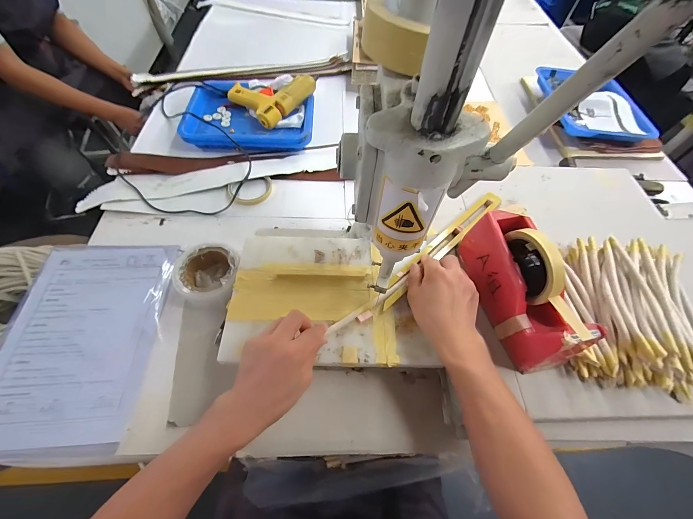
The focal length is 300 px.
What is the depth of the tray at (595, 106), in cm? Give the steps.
Edges: (536, 69), (658, 136)
Actual size ≈ 35.2 cm
Apparent size = √((658 − 536)² + (136 − 69)²) = 139 px
Depth = focal length × actual size ÷ apparent size = 300 × 35.2 ÷ 139 = 76.0 cm
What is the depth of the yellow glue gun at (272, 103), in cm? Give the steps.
Edges: (227, 96), (316, 85)
Actual size ≈ 21.6 cm
Apparent size = √((316 − 227)² + (96 − 85)²) = 90 px
Depth = focal length × actual size ÷ apparent size = 300 × 21.6 ÷ 90 = 72.0 cm
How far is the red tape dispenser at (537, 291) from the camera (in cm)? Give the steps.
Edges: (483, 216), (567, 360)
Actual size ≈ 21.9 cm
Apparent size = √((567 − 483)² + (360 − 216)²) = 167 px
Depth = focal length × actual size ÷ apparent size = 300 × 21.9 ÷ 167 = 39.3 cm
